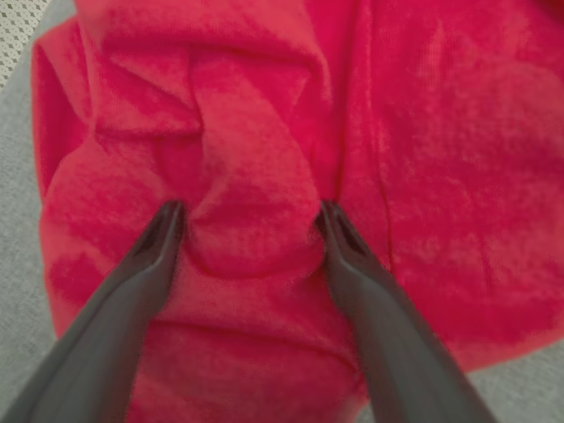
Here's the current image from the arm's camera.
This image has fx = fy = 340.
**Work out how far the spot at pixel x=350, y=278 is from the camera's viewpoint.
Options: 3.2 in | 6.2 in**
3.2 in

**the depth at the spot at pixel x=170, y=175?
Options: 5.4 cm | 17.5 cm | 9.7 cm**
9.7 cm

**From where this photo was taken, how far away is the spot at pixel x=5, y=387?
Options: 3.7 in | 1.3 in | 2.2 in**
3.7 in

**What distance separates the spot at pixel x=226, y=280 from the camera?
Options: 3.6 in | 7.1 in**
3.6 in

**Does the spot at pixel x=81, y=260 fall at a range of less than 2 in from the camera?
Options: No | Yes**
No

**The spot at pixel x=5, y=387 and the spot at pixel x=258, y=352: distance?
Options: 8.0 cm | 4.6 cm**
8.0 cm

